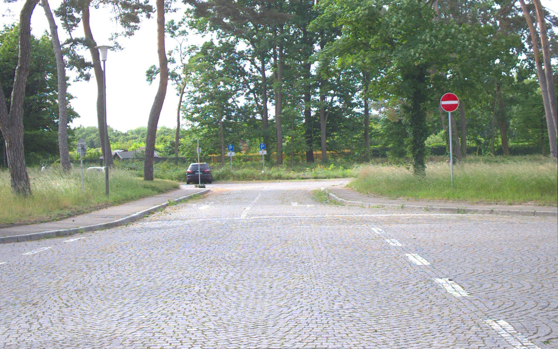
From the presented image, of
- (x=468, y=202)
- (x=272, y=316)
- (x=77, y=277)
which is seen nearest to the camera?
(x=272, y=316)

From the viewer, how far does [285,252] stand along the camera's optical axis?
618 inches

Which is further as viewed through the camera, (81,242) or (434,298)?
(81,242)

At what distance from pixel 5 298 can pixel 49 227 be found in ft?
41.2

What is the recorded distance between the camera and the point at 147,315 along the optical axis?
965 cm

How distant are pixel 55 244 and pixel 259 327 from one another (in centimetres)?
1089

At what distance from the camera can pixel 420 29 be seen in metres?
34.5

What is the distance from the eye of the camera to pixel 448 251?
601 inches

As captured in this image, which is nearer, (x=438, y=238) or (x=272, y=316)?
(x=272, y=316)

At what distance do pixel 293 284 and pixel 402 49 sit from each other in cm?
2417

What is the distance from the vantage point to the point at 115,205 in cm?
3222

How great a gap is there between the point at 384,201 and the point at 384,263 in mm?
18946

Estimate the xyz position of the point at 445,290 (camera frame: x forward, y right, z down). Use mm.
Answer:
(11003, 1862, 1311)

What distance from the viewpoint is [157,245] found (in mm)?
17566

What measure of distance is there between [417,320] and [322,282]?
291 centimetres

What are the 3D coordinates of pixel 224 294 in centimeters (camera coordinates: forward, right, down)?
(1106, -59, 136)

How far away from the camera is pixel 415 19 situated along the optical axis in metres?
32.8

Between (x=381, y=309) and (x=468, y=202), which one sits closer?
(x=381, y=309)

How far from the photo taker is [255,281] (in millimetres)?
12069

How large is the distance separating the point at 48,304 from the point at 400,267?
487 centimetres

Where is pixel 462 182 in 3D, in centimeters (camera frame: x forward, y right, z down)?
(3086, 575, 37)

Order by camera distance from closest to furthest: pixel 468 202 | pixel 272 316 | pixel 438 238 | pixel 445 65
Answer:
pixel 272 316 → pixel 438 238 → pixel 468 202 → pixel 445 65

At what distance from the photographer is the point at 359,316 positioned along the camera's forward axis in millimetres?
9422
